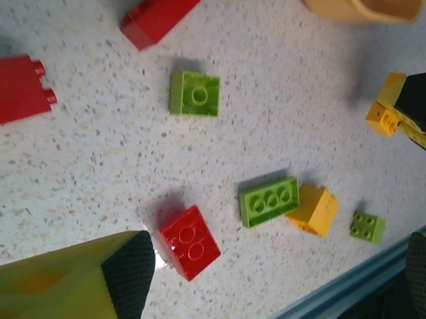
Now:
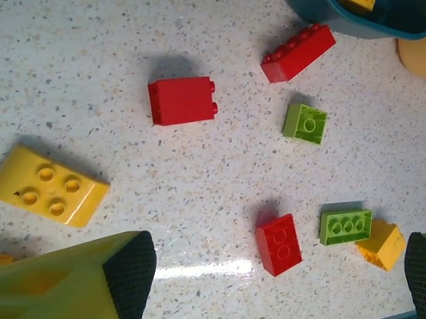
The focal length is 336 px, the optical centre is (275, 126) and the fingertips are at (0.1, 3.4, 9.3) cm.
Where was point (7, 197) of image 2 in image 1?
out of view
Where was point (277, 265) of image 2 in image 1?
[190, 267]
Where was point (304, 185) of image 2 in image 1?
[211, 166]
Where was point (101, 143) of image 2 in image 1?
out of view
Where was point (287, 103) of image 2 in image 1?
[169, 73]
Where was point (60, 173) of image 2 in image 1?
out of view
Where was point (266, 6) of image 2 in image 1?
out of view
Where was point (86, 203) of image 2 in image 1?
out of view
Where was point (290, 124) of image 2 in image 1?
[175, 98]
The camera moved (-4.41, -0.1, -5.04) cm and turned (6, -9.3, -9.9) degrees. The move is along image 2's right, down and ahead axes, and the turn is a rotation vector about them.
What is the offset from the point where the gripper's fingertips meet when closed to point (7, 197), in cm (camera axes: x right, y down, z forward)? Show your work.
Same point in image 1: out of view, so can't triangulate
Depth by eye ~ 19.6 cm
Right of the camera ~ -15.9 cm
Down from the camera ~ 4.2 cm
Offset = (right, down, depth) - fingertips = (-15.9, 4.2, 19.6) - (0.1, 3.4, 9.3) = (-16.0, 0.8, 10.3) cm
Between the fingers? no
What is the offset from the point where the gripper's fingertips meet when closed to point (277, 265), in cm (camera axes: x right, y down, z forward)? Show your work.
Same point in image 1: (190, 267)
Lens distortion: small
Corrected for the turn = (190, 267) rotated by (-6, 9.3, 9.9) degrees = (217, 292)
Shift in x = 217 - 277 = -60 px
Pixels from centre = 217 - 275 = -58 px
Depth = (focal length * move right - pixels from centre * move ahead) / shift = (336 * (-4.41) - (-58) * (-5.04)) / (-60) = (-1481.76 - 292.32) / (-60) = -1774.08 / (-60) = 29.6 cm
Right of the camera = (x - centre x) * depth / focal length = (277 - 275) * 29.6 / 336 = 0.2 cm
Down from the camera = (y - centre y) * depth / focal length = (265 - 126) * 29.6 / 336 = 12.2 cm
Offset = (right, down, depth) - fingertips = (0.2, 12.2, 29.6) - (0.1, 3.4, 9.3) = (0.1, 8.8, 20.3) cm
Between the fingers? no
